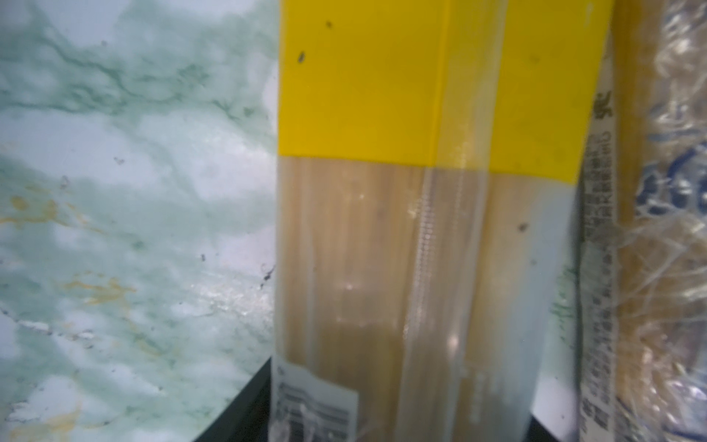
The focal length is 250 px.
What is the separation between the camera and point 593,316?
9.3cm

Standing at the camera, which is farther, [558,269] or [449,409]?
[558,269]

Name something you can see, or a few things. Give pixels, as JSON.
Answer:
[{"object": "yellow-topped bag", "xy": [382, 229]}]

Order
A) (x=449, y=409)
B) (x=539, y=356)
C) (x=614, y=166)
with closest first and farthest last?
(x=449, y=409) < (x=614, y=166) < (x=539, y=356)

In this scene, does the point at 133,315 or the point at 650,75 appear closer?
the point at 650,75

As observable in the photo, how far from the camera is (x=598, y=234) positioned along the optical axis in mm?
85

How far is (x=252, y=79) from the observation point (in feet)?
0.269

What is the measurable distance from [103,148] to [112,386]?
8.5cm

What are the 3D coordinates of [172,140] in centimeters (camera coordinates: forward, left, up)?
(8.3, 6.9, 2.4)

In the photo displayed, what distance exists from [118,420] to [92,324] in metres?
0.039

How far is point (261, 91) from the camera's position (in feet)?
0.271

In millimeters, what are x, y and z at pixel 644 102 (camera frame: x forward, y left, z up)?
(72, -79, 31)

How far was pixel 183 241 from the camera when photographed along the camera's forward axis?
0.089 m

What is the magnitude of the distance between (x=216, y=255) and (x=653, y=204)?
0.144m

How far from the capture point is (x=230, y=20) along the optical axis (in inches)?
3.11

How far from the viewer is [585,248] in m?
0.094

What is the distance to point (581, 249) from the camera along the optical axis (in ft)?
0.319
